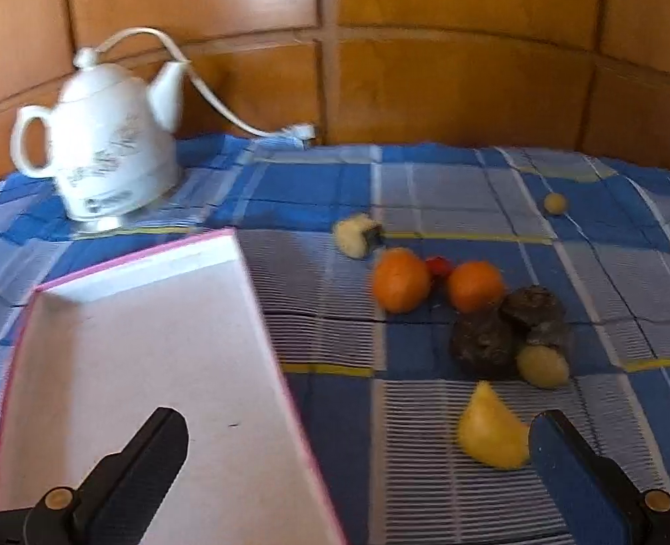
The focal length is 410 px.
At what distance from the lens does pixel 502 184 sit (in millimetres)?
443

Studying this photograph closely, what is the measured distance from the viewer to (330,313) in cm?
29.4

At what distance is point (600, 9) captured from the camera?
39.8 cm

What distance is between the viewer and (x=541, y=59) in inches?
18.27

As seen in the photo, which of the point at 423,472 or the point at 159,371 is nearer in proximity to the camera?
the point at 423,472

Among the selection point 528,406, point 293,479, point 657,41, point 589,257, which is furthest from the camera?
point 657,41

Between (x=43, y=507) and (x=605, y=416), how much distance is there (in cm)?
27.7

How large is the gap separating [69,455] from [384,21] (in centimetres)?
55.4

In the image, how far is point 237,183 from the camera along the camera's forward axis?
0.458 m

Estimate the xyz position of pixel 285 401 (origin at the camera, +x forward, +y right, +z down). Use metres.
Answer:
(0.199, -0.025, 0.064)

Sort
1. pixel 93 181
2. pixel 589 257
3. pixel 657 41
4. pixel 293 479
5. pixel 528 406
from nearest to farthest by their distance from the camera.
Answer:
1. pixel 293 479
2. pixel 528 406
3. pixel 589 257
4. pixel 93 181
5. pixel 657 41

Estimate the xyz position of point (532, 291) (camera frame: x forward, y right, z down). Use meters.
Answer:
(0.268, 0.140, 0.012)

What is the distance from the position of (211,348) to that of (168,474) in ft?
0.593

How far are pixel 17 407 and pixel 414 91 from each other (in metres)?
0.559

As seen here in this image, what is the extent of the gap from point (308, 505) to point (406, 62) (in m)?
0.514

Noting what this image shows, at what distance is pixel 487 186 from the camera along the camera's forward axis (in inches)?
17.37

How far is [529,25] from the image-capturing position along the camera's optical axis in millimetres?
434

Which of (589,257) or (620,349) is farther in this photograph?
(589,257)

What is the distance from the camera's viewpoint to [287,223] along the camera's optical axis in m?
0.382

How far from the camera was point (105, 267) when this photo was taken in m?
0.301

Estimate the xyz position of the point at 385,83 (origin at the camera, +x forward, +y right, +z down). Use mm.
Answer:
(511, 65, -256)

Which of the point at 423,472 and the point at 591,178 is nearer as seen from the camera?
the point at 423,472

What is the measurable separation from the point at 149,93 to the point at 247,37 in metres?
0.171
